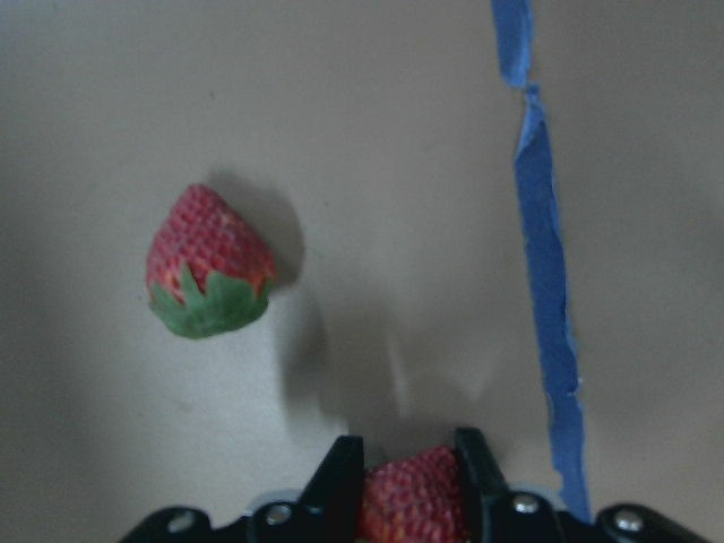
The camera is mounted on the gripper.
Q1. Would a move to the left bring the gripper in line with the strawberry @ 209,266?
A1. yes

